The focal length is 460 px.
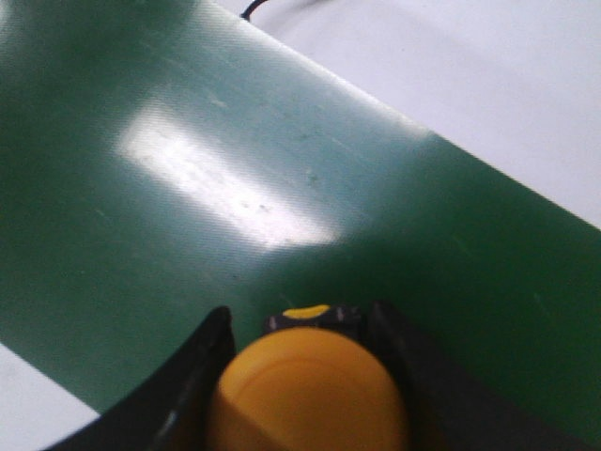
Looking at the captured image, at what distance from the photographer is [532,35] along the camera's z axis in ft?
0.797

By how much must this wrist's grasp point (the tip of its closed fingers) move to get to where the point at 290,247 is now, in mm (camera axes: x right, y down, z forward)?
(-5, -20, 48)

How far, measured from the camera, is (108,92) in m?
0.174

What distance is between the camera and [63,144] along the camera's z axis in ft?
0.567

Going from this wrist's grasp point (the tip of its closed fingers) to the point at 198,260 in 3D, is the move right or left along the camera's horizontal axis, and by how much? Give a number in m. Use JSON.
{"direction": "left", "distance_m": 0.039}

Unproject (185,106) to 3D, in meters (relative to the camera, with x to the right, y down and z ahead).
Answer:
(-0.042, -0.040, 0.172)

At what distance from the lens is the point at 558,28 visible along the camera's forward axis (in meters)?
0.243

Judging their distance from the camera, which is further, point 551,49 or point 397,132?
point 551,49

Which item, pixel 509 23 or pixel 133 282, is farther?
pixel 509 23

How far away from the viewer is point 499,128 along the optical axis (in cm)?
23.9

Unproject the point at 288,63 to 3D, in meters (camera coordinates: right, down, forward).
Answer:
(-0.003, -0.056, 0.171)

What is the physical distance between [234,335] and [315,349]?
8.0 cm

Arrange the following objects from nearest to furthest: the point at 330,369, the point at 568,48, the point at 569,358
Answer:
the point at 330,369 → the point at 569,358 → the point at 568,48

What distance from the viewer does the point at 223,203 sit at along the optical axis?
16.8cm

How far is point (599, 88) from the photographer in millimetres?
238

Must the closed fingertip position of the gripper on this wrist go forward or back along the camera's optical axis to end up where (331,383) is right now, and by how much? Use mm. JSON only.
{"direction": "back", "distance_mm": 32}

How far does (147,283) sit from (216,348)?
0.273ft

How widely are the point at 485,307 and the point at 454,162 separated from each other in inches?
2.03

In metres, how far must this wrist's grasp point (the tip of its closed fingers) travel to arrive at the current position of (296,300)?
0.047

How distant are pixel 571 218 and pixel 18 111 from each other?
0.667 feet

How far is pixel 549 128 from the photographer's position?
0.237m

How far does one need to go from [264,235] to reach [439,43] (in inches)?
6.02

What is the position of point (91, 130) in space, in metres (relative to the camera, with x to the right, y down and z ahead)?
(-0.076, -0.031, 0.173)

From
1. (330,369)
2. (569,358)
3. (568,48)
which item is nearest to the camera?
(330,369)

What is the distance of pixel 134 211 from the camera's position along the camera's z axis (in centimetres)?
16.9

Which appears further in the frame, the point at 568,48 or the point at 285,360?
the point at 568,48

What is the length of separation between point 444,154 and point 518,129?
0.098m
